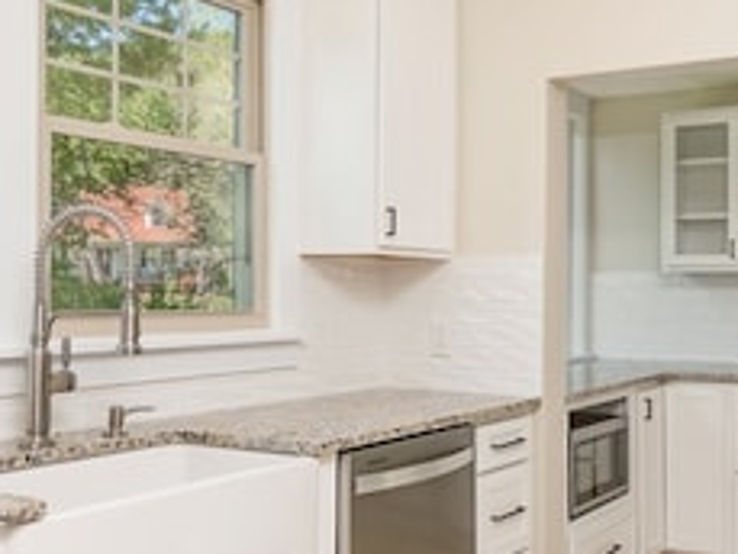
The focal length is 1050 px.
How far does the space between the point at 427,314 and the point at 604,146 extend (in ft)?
6.47

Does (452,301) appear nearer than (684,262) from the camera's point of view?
Yes

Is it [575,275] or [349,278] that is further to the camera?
[575,275]

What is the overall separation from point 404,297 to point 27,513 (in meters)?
1.94

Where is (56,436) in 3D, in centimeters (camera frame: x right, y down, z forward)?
(-72, 37, 259)

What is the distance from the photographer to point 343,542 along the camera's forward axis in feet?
8.29

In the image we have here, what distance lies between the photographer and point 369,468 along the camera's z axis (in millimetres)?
2586

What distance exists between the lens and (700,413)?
4.12 metres

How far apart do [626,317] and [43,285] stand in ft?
10.5

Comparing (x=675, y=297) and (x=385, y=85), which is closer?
(x=385, y=85)

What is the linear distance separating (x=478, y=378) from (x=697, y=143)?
6.06 feet

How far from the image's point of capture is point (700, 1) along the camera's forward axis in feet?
9.98

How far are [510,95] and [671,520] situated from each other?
191 centimetres

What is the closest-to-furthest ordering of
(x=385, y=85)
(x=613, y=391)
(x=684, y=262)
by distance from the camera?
(x=385, y=85), (x=613, y=391), (x=684, y=262)

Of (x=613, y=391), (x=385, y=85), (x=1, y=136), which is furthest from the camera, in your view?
(x=613, y=391)

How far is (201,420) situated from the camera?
296 cm

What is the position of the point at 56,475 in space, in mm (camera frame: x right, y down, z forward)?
(-683, 441, 2459)

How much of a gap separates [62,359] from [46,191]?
1.53ft

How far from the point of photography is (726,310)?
187 inches

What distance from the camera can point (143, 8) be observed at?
306 centimetres

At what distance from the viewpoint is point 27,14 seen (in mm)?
2605

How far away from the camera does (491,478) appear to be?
122 inches

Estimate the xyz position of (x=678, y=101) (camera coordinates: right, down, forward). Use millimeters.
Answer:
(1492, -845, 4885)
